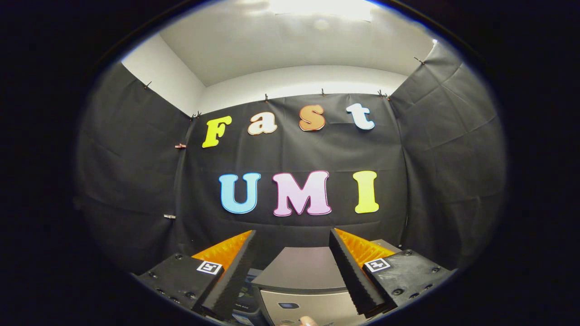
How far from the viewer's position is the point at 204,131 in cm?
119.1

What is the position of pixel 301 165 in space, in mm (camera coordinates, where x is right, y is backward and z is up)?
(49, -951, 30)

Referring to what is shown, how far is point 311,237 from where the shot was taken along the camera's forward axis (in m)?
0.80

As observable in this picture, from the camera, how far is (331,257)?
1.230ft

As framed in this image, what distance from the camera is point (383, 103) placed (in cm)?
103.0

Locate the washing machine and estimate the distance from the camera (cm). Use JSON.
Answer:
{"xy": [301, 271], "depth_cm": 29.6}

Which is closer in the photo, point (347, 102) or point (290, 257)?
point (290, 257)

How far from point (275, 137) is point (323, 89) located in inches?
35.76

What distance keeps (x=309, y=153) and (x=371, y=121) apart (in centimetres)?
58.7

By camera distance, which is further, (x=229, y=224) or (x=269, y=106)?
(x=269, y=106)

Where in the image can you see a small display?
(289, 306)

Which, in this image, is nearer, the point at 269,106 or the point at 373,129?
the point at 373,129

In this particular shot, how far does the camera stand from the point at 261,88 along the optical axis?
4.959 ft

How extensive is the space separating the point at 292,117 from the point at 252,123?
0.33 metres

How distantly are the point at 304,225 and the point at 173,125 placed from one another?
153.4 centimetres

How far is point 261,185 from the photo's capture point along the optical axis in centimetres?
93.9

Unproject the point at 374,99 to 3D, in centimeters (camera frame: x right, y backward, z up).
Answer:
(72.0, -105.6, 71.4)

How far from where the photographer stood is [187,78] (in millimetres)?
1349

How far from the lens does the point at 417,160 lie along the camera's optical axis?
28.84 inches
